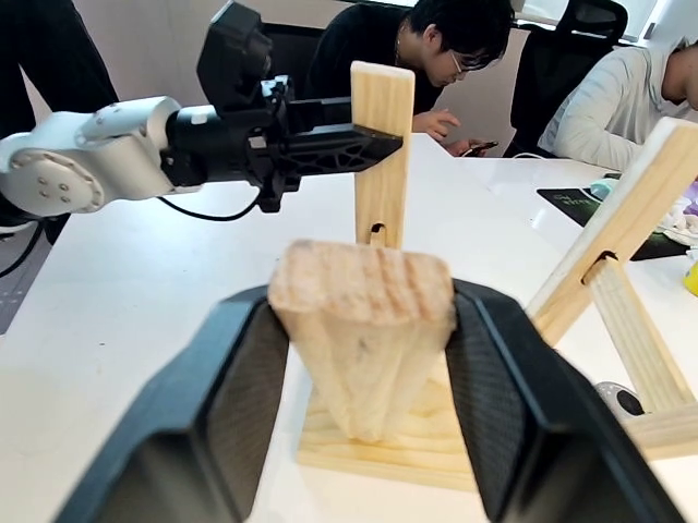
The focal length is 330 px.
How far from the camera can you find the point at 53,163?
21.3cm

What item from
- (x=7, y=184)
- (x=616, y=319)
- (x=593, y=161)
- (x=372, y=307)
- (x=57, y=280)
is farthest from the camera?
(x=593, y=161)

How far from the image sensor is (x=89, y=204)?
237mm

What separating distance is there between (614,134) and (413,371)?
111.1cm

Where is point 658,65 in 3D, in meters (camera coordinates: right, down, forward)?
(0.835, -0.582, 0.892)

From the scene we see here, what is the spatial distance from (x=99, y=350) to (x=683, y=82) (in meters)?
1.385

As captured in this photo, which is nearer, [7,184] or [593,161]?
[7,184]

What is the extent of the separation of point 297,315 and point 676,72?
1319 mm

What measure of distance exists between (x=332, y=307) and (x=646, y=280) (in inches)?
21.14

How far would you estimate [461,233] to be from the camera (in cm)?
48.5

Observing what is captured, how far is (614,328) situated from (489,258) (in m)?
0.278

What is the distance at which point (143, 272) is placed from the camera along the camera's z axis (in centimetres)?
36.0

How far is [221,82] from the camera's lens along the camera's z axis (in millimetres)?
179

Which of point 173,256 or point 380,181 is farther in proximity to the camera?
point 173,256

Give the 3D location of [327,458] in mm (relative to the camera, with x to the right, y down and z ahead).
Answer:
(-20, 131, 239)

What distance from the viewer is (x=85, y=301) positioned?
1.066 ft

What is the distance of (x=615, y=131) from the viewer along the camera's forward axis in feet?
2.872

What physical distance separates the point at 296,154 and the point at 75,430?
25.2 centimetres

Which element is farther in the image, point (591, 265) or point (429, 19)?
point (429, 19)

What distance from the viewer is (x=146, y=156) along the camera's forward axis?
216mm

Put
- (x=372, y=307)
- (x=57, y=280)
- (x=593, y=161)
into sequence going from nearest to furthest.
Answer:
(x=372, y=307) → (x=57, y=280) → (x=593, y=161)

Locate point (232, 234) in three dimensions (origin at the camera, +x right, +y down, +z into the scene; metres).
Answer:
(-0.158, -0.054, 0.424)

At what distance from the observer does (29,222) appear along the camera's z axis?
0.258 meters
